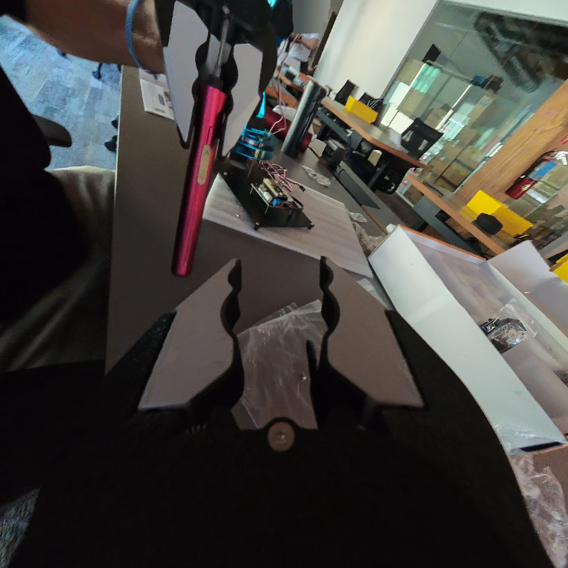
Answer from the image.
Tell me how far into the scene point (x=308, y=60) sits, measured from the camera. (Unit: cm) Approx. 358 centimetres.
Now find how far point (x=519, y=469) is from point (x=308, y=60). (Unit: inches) Approx. 192 inches.
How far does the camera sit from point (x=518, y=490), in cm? Approx. 5 centimetres.
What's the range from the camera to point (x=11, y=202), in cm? Approx. 27 centimetres.
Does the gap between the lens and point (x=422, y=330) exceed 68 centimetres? No.
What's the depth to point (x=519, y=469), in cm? Approx. 23 centimetres.
